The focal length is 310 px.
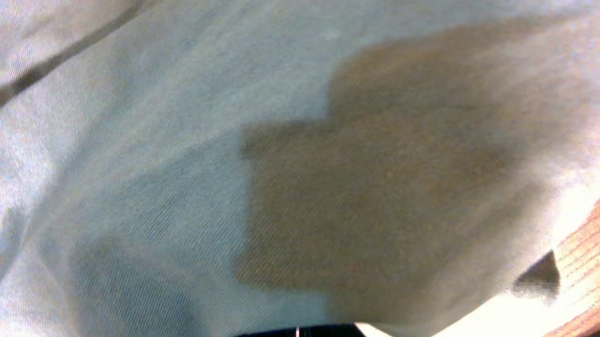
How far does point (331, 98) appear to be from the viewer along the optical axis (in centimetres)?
10.4

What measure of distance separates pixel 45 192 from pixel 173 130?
0.063 metres

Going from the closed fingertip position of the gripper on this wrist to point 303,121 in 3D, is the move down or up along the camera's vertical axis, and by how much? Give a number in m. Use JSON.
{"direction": "up", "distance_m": 0.050}

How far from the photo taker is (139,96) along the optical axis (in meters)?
0.108

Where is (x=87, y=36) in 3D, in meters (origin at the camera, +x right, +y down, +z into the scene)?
(-0.073, -0.046, 0.104)

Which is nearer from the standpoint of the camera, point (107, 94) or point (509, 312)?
point (107, 94)

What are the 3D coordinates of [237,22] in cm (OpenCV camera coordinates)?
(-2.0, -4.9, 10.2)

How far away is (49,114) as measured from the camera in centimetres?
11.3

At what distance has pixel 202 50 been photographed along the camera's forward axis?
104 mm

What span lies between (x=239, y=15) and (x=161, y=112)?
0.043 m

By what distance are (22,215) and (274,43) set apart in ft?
0.401

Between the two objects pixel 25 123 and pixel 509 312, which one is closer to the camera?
pixel 25 123

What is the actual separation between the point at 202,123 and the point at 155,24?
0.037 meters

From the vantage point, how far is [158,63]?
10.6 cm

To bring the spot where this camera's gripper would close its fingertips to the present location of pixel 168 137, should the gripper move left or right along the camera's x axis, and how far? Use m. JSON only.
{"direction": "left", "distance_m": 0.044}

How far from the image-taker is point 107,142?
4.32 inches

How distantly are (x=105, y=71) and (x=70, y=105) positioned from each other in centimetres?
1.9

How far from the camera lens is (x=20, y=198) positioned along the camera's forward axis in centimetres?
12.2

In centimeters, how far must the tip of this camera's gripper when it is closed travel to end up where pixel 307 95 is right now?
6.0

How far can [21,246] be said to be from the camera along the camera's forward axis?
0.402 ft

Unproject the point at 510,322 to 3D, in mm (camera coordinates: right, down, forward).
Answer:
(112, 81, 157)

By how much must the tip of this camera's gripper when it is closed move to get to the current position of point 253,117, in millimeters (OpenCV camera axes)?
(-14, -52, 8)

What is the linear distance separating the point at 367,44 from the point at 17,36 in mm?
120

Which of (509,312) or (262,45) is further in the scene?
(509,312)

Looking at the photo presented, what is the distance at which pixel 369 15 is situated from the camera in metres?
0.104
